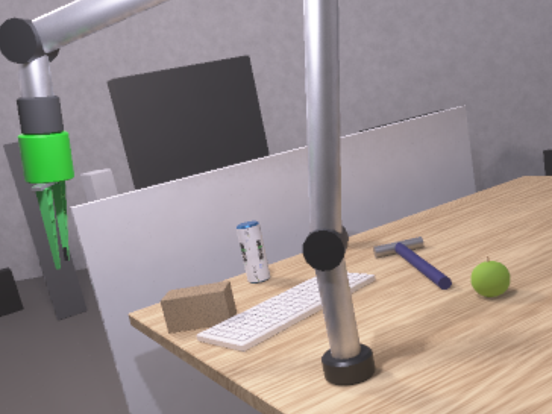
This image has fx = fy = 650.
Prompt: Find the depth of the keyboard near (273, 316).
(1) 61 centimetres
(2) 115 centimetres
Response: (2)

Prompt: What's the range from the camera to the box near (197, 307)?
(1) 14 centimetres
(2) 29 centimetres
(3) 59 centimetres
(4) 121 centimetres
Response: (4)

Prompt: How much distance separates the camera from the can near (254, 252)?
(1) 71 centimetres
(2) 287 centimetres
(3) 35 centimetres
(4) 143 centimetres
Response: (4)

